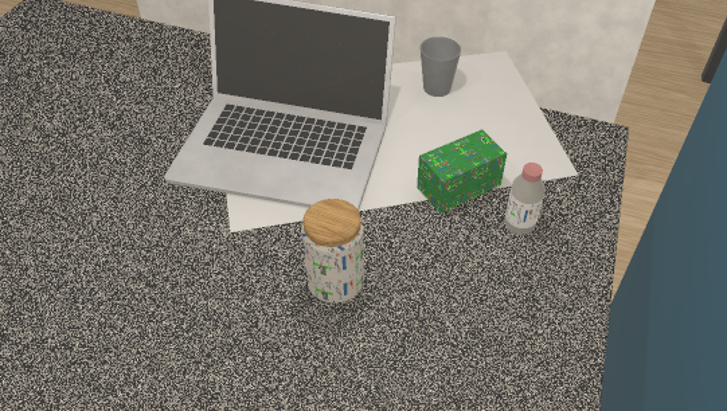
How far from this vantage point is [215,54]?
49.79 inches

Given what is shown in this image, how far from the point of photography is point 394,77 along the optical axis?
136.9 cm

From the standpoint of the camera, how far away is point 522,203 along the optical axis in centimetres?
104.2

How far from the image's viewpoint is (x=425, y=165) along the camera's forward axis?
110.3 centimetres

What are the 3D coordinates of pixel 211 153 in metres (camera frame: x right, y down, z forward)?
(-0.256, -0.089, 1.207)

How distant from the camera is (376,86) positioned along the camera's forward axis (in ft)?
4.006

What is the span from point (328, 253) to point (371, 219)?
212mm

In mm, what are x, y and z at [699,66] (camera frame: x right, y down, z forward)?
(1272, -529, 2465)

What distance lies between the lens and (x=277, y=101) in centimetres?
128.2

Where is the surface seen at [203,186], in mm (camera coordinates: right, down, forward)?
(-259, -32, 1159)

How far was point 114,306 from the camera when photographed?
1.017m

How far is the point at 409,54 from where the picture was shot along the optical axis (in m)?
1.740

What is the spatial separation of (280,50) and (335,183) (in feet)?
0.877

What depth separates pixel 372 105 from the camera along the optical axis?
48.85 inches
